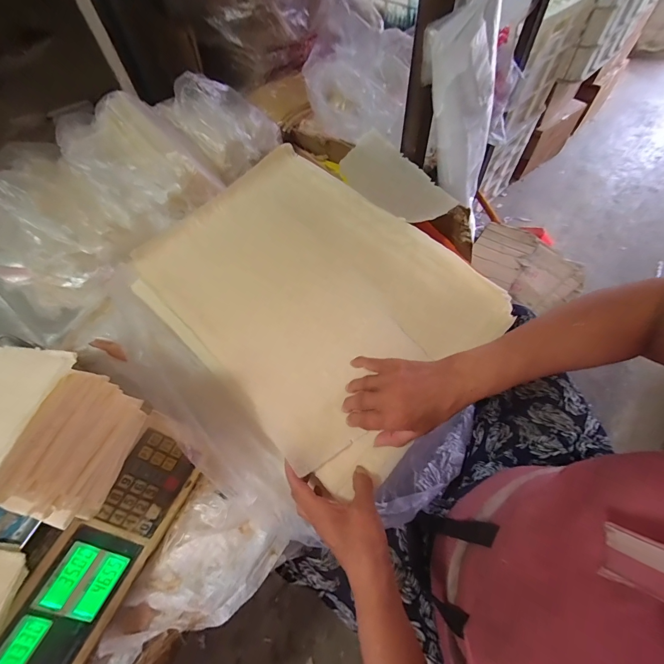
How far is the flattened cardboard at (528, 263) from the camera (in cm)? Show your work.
Opposite edges: (482, 232), (579, 295)
Actual size ≈ 37.0 cm
Apparent size = √((579 - 482)² + (295 - 232)²) = 116 px
Focal length ≈ 330 px
Depth = focal length × actual size / apparent size = 330 × 37.0 / 116 = 105.3 cm
